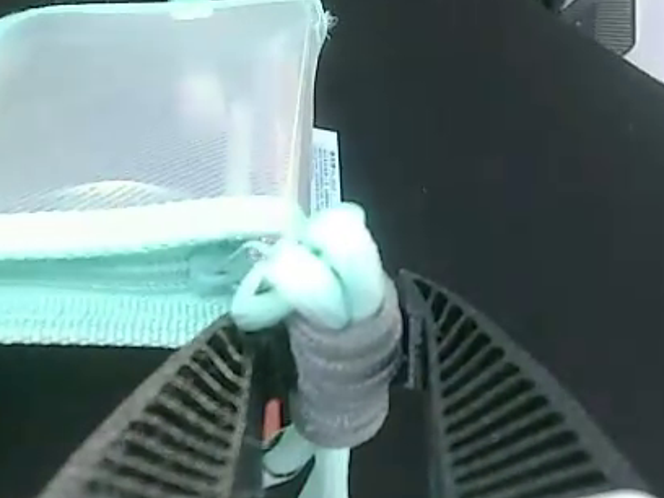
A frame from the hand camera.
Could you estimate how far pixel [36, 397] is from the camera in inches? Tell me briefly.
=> Looks like 10.1 inches.
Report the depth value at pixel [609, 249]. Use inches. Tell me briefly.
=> 15.7 inches or so.
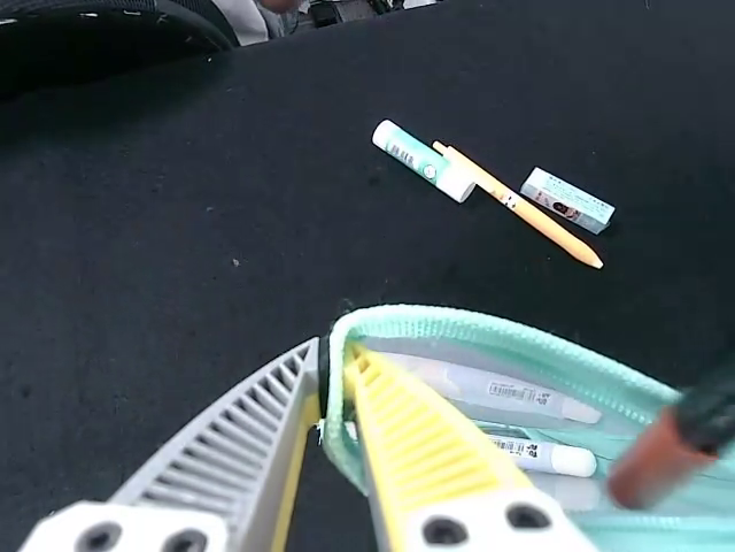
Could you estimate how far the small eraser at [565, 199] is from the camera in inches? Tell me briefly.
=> Looks like 11.7 inches.
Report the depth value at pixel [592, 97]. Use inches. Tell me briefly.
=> 12.5 inches or so.
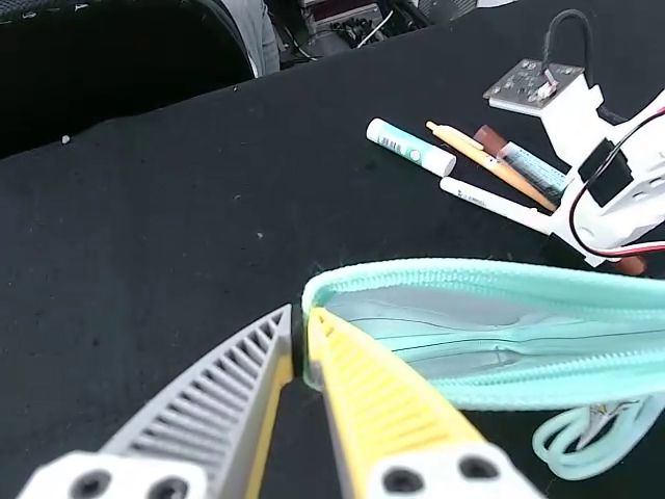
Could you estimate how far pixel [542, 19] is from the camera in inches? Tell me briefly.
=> Looks like 16.5 inches.
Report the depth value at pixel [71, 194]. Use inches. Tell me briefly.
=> 15.2 inches or so.
